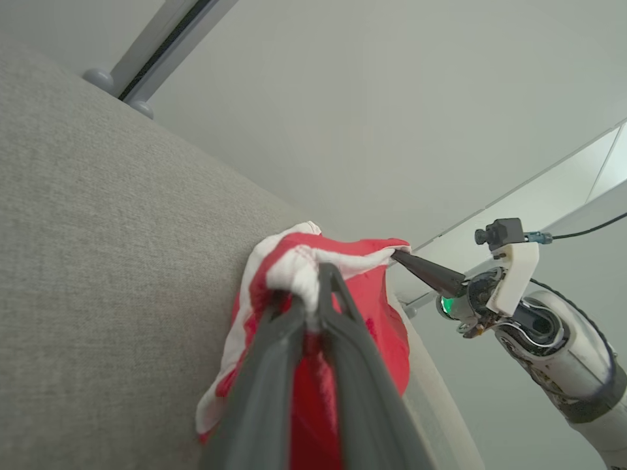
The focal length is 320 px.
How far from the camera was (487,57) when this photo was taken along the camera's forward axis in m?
0.689

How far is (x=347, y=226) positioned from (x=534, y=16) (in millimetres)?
661

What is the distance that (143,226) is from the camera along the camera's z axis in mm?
188

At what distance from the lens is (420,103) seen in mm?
729

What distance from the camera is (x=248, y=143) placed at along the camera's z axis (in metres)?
0.657

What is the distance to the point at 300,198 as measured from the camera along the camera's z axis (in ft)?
2.732

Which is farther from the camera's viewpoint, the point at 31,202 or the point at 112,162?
the point at 112,162

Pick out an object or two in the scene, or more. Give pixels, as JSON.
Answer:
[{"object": "garment", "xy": [369, 293]}]

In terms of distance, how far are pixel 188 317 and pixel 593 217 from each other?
52.11 inches

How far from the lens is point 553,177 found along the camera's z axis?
1054 millimetres

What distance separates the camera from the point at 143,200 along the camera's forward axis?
8.08 inches

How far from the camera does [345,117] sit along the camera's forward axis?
27.12 inches

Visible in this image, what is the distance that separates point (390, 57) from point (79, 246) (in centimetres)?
63.6

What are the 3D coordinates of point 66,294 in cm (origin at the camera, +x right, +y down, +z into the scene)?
(-9.9, 2.4, 12.7)

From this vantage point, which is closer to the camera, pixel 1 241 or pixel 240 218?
pixel 1 241

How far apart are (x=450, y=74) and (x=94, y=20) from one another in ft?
2.141

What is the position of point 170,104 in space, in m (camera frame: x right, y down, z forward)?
(-0.236, -0.218, 0.540)

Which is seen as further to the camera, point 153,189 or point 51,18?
point 51,18
